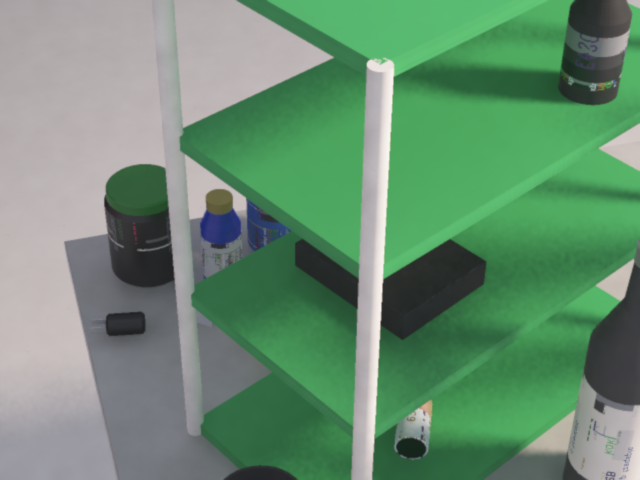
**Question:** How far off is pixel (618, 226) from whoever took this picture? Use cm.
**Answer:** approximately 125 cm

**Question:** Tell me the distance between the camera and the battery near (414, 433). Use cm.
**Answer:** approximately 123 cm

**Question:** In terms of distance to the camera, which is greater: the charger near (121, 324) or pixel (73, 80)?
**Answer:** pixel (73, 80)

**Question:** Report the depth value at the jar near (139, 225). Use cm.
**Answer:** approximately 140 cm

